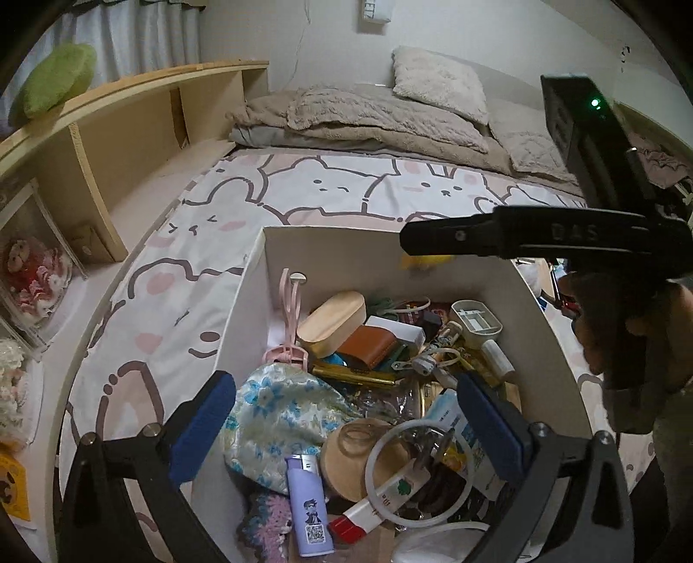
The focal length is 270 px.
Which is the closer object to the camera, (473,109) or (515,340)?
(515,340)

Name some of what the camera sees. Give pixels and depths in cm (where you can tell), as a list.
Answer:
- floral pouch [282, 412]: 16.9 cm
- white box [260, 277]: 23.3 cm
- white ring [416, 472]
- purple lighter [310, 503]: 13.7 cm

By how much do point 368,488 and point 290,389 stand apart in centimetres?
8.7

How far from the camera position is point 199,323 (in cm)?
28.2

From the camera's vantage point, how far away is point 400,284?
294 millimetres

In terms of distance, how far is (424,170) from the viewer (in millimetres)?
653

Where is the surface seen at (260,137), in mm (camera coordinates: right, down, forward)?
(-257, -491, 684)

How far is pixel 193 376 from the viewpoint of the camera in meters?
0.236

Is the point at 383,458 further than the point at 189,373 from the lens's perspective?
No

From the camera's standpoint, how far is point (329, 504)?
144mm

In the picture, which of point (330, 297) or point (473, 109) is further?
point (473, 109)

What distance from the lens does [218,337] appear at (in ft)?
0.910

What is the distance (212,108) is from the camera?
670mm

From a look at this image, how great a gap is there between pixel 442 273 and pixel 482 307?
66mm

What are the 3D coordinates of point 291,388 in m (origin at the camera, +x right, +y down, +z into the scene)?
(-0.036, 0.063, 0.174)

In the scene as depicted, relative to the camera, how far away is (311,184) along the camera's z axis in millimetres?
558

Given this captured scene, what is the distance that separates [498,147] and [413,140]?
0.360 metres
